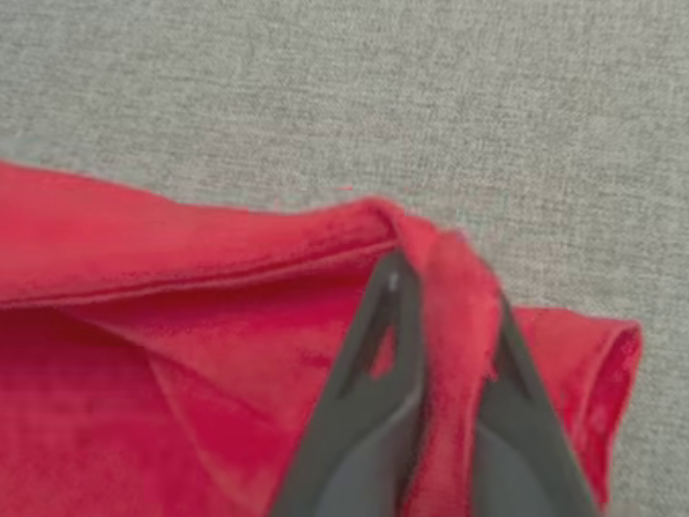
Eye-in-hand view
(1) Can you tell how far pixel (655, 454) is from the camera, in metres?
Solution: 0.146
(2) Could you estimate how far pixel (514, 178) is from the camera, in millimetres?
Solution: 170
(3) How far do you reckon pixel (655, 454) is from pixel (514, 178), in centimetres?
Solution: 6.2
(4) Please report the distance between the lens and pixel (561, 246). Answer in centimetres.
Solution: 16.3
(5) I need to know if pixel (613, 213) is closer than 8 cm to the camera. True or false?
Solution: False.
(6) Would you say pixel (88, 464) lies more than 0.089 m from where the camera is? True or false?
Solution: True.
